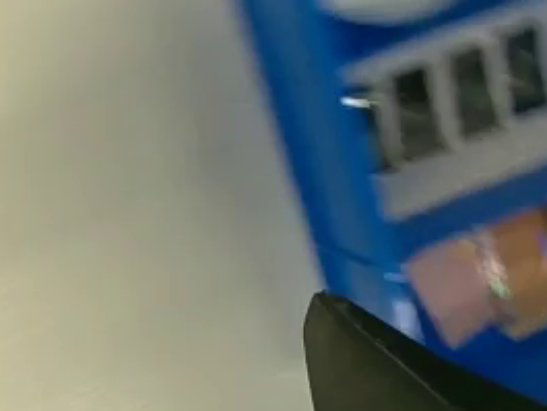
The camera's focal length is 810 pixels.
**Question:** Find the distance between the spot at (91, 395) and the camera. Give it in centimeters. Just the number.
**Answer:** 37.6

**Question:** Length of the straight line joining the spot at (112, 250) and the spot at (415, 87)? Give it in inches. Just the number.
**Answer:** 6.4

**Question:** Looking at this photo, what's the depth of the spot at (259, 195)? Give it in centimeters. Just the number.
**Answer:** 39.1

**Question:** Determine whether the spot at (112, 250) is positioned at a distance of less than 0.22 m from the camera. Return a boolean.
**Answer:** False

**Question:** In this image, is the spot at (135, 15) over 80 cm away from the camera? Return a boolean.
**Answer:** False

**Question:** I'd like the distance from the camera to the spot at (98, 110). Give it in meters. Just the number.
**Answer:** 0.360

